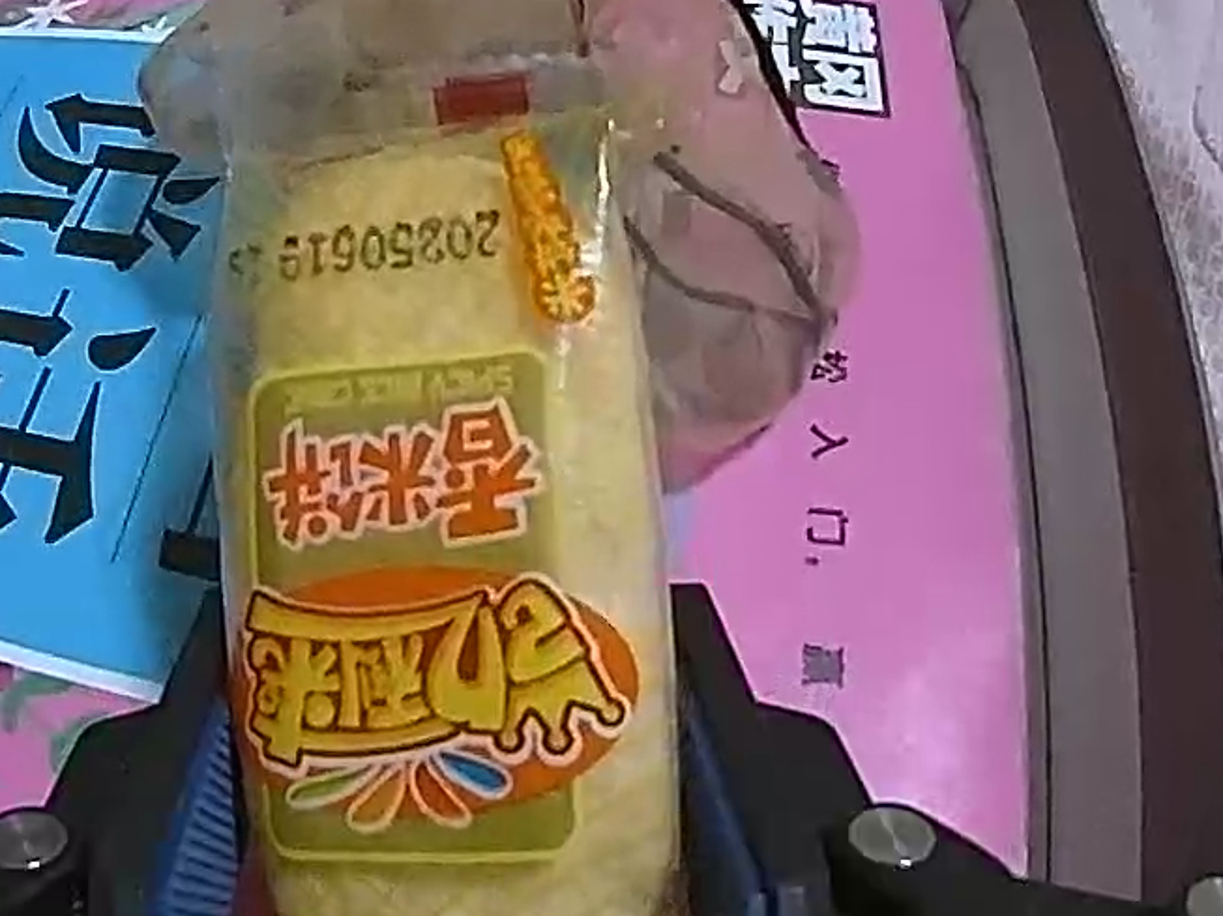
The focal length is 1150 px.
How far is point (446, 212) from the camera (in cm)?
10.6
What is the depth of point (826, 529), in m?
0.143
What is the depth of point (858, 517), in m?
0.144
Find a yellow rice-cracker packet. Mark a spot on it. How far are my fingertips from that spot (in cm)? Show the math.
Where the fingertips would meet: at (475, 639), depth ≈ 12.9 cm
Yellow rice-cracker packet: at (437, 480), depth ≈ 9.5 cm
Ahead = object depth - fingertip depth = 9.5 - 12.9 = -3.4 cm
Right of the fingertips ≈ -0.3 cm
Down from the fingertips ≈ -2.3 cm
Straight-line distance = √(ahead² + right² + down²) = √((-3.4)² + (-0.3)² + (-2.3)²) = 4.1 cm
